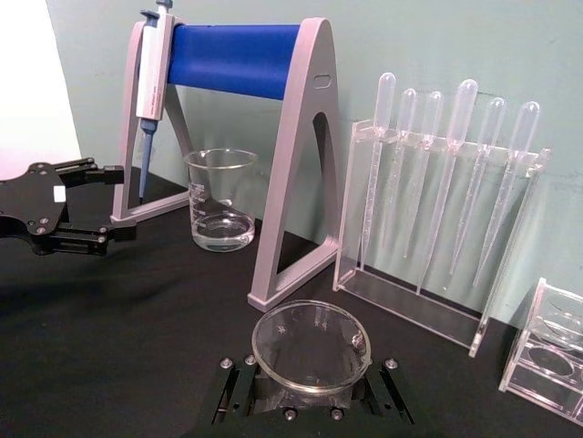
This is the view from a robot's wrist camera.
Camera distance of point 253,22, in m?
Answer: Maybe 0.458m.
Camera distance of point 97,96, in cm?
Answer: Approximately 80.1cm.
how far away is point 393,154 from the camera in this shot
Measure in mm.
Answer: The depth is 364mm.
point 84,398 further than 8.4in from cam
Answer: yes
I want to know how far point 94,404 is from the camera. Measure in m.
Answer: Approximately 0.267m.
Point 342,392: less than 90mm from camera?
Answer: no
